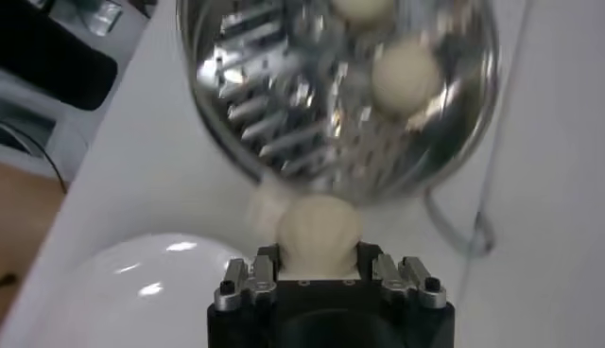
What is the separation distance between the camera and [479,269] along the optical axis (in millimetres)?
485

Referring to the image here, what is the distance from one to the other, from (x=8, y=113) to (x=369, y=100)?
101.8 cm

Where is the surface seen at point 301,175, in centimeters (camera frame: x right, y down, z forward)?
(-0.4, -0.4, 31.5)

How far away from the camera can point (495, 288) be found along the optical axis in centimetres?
45.1

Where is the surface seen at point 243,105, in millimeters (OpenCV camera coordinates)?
(-61, -73, 307)

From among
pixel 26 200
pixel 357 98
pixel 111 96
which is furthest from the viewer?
pixel 26 200

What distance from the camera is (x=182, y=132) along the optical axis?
0.434 m

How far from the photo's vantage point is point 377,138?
0.338m

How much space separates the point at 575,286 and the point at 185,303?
1.678ft

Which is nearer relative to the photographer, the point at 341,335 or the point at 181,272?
the point at 341,335

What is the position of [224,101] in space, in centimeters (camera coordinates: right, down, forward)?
(-7.8, -7.6, 30.2)

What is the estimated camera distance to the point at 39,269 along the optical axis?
0.380 metres

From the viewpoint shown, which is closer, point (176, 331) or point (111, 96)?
point (176, 331)

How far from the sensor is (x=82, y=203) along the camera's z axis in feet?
1.304

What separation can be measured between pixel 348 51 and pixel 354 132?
0.294 feet

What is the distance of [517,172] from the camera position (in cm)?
50.0

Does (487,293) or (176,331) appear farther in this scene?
(487,293)

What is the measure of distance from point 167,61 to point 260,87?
0.211 meters

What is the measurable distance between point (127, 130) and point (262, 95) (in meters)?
0.225

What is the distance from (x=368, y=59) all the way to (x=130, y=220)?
14.12 inches

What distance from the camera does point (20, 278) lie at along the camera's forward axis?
3.226 ft

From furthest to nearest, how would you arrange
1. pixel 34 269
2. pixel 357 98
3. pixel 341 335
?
pixel 34 269 > pixel 357 98 > pixel 341 335

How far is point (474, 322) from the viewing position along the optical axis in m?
0.456
